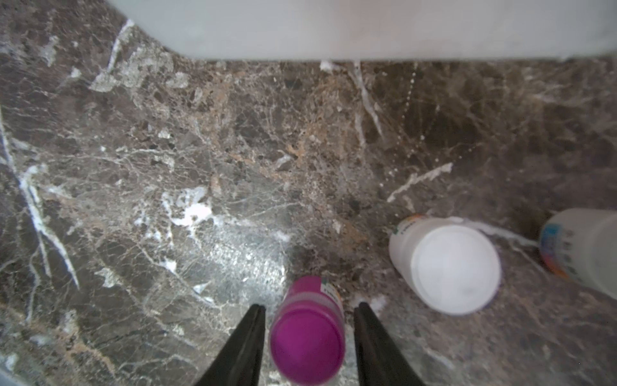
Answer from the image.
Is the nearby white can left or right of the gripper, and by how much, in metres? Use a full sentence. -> The horizontal offset in the image from the tool tip to the nearby white can is 0.055 m to the right.
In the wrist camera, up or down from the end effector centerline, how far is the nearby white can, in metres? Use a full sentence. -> According to the wrist camera, the nearby white can sits relative to the claw's center line at 0.027 m up.
